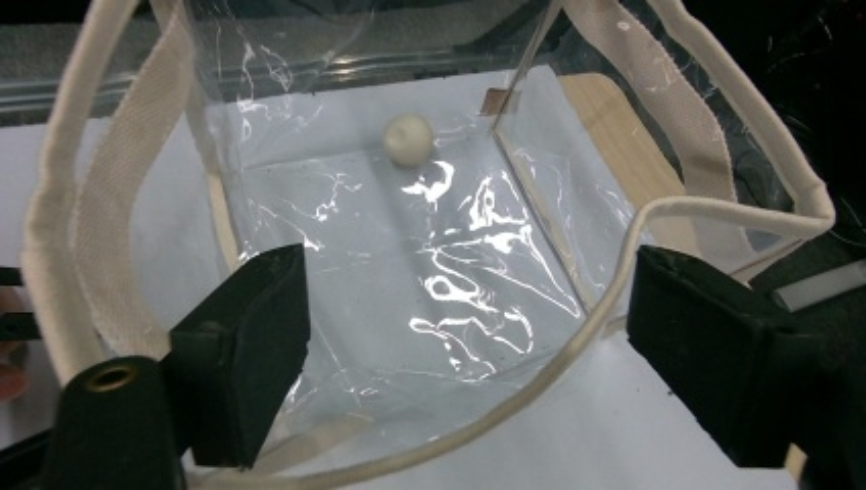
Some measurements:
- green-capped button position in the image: Green-capped button not visible.
